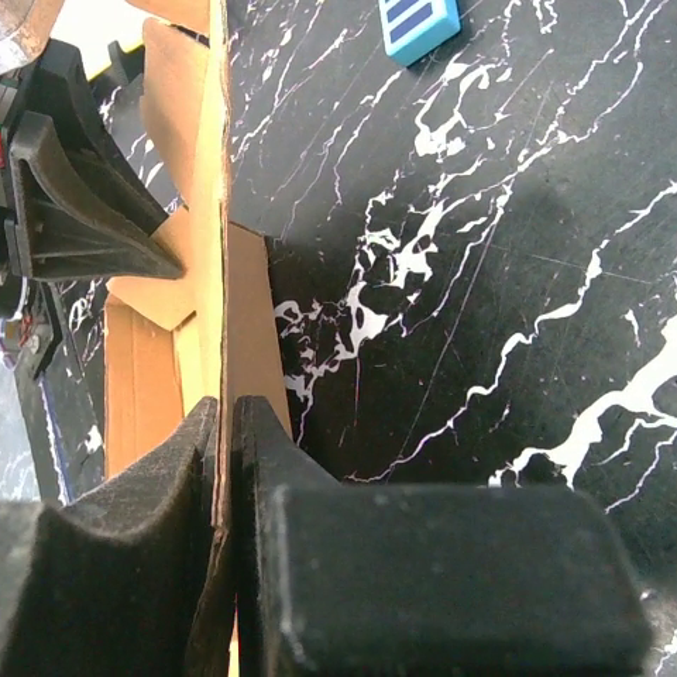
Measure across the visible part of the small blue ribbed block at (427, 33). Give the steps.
True size ≈ 3.1 cm
Endpoints: (384, 33), (456, 33)
Size in the image = 456 − 384 = 72 px
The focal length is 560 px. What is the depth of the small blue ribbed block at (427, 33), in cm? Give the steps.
Distance from the camera = focal length × true size ÷ size in the image = 560 × 3.1 ÷ 72 = 24.1 cm
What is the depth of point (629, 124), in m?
0.18
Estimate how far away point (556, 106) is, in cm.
19.8
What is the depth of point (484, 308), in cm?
21.0
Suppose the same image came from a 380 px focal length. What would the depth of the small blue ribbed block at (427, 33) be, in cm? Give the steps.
Distance from the camera = focal length × true size ÷ size in the image = 380 × 3.1 ÷ 72 = 16.4 cm
